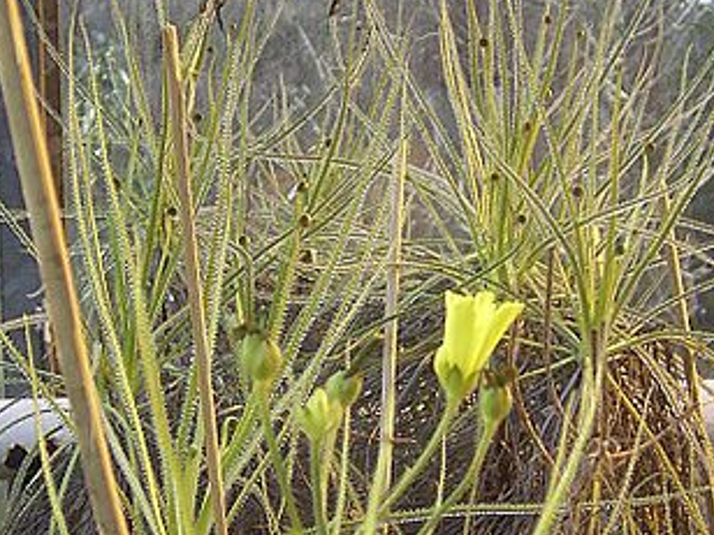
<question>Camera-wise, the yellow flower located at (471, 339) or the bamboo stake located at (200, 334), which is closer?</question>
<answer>yellow flower</answer>
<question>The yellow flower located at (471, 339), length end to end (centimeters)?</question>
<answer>3</answer>
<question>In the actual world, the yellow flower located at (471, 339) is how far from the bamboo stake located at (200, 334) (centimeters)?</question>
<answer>15</answer>
